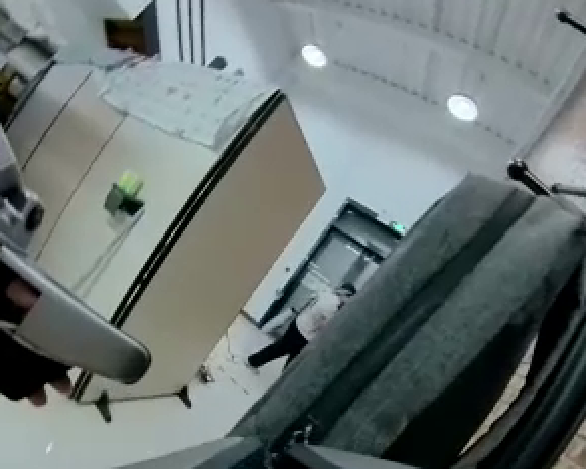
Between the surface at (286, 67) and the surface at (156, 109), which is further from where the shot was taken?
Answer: surface at (286, 67)
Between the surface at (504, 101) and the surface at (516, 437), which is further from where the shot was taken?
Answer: surface at (504, 101)
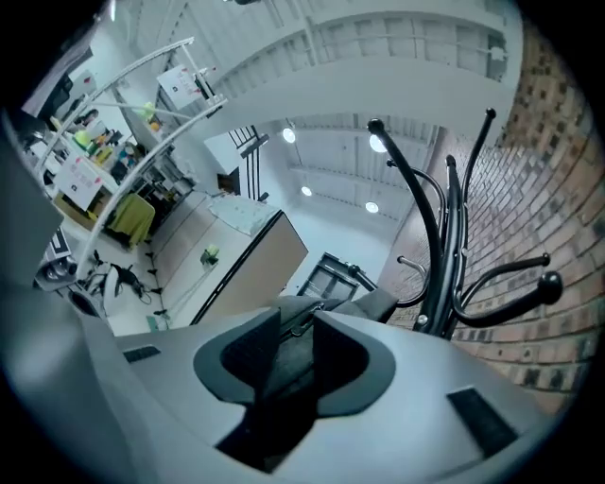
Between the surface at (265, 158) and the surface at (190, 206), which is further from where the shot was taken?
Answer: surface at (265, 158)
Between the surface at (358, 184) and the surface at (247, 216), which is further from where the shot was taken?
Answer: surface at (358, 184)
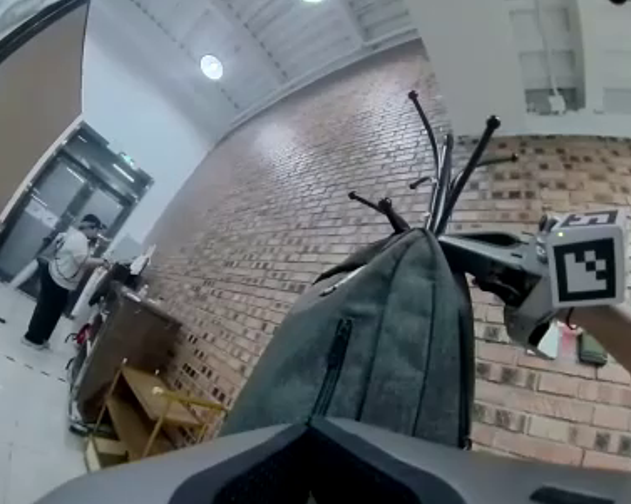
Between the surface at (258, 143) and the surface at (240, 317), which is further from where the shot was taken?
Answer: surface at (258, 143)
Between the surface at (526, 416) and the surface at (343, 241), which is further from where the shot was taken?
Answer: surface at (343, 241)
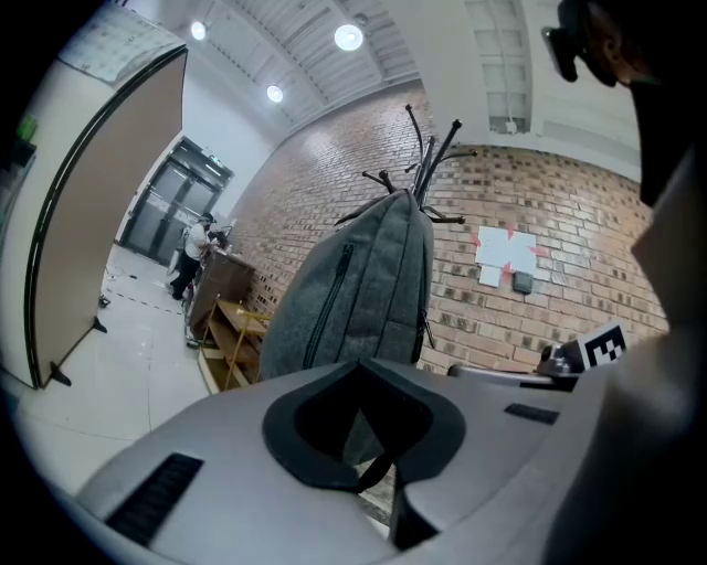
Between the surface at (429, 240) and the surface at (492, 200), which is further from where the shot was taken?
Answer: surface at (492, 200)
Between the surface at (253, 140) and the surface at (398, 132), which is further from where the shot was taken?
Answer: surface at (253, 140)
